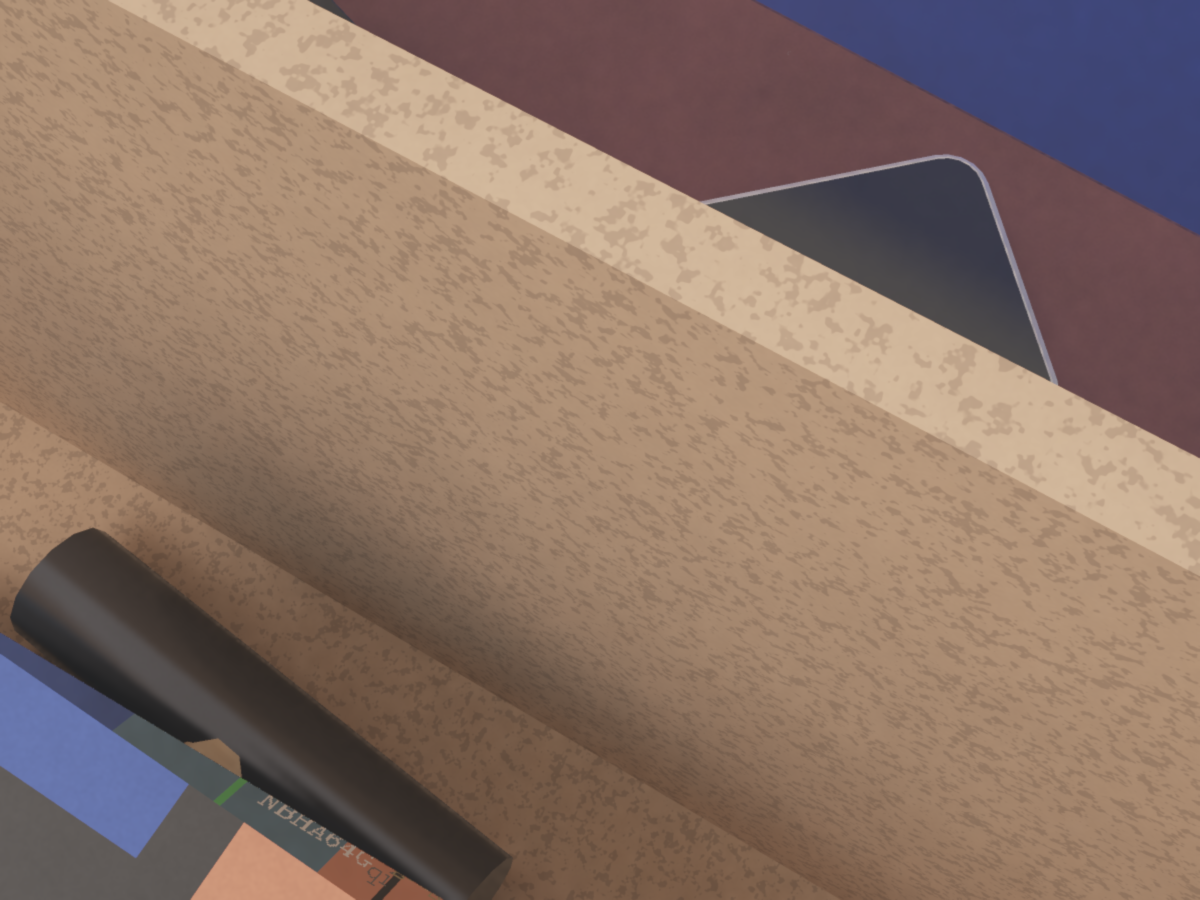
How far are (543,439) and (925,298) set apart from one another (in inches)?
7.93

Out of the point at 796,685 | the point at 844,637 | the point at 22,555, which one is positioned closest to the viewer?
the point at 844,637

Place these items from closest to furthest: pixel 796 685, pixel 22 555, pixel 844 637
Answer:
1. pixel 844 637
2. pixel 796 685
3. pixel 22 555

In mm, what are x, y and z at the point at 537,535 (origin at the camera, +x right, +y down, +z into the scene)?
(-9, 12, 262)

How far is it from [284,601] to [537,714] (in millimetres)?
61

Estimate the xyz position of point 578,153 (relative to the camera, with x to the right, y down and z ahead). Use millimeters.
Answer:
(-2, -29, 177)

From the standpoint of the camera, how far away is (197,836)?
0.219m

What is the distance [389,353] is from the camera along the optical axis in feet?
0.752

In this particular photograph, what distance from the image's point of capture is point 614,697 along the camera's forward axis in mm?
321

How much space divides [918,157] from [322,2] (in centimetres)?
14.4

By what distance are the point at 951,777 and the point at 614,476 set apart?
0.228 ft

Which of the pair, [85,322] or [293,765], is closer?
[85,322]

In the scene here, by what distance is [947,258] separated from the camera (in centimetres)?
41.0

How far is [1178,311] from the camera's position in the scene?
41.4 centimetres

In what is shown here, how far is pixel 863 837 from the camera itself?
0.308 m

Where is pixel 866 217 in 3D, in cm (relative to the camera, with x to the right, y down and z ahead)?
(6.1, -5.3, 41.4)

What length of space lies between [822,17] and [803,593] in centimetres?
63.3

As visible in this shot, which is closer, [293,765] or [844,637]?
[844,637]

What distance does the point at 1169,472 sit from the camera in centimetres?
16.3

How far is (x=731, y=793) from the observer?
0.335 m

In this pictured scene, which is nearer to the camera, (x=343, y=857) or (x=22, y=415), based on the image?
(x=343, y=857)

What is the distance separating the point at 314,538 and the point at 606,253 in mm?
185

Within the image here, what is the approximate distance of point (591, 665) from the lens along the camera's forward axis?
1.018 ft
